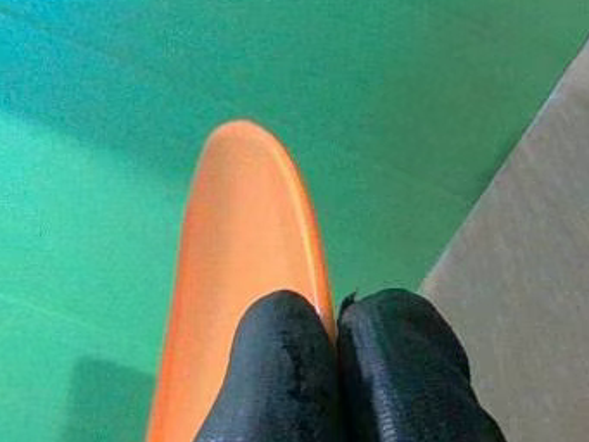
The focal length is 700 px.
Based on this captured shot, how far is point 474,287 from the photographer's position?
37.8 cm

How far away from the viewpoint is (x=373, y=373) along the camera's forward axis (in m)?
0.074

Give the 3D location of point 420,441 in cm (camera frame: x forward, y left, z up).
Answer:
(6.4, -1.2, -2.0)

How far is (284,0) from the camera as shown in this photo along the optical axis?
35.1cm

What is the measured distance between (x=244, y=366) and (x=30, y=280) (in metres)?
0.423

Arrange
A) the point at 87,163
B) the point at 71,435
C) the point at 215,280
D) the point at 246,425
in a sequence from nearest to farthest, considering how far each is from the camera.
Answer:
the point at 246,425, the point at 215,280, the point at 87,163, the point at 71,435

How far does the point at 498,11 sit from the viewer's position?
1.133 ft

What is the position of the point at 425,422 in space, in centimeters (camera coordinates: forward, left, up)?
(6.6, -1.2, -1.9)

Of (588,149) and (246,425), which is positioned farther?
(588,149)

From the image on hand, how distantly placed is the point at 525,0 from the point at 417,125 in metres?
0.081

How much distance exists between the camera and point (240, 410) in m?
0.069

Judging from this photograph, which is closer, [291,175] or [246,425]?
[246,425]

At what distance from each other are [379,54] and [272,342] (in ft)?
0.997

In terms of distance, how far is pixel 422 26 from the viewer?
0.353 metres

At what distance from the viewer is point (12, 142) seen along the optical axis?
16.04 inches

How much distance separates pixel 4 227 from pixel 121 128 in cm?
11.1

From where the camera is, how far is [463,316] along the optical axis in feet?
1.239

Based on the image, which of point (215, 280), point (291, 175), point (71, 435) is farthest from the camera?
point (71, 435)

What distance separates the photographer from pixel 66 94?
1.275 feet

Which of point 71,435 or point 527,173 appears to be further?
point 71,435

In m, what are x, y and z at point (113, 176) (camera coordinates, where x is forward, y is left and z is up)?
(0.415, 0.107, 0.026)

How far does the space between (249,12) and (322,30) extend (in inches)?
1.47

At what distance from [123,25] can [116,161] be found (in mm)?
81
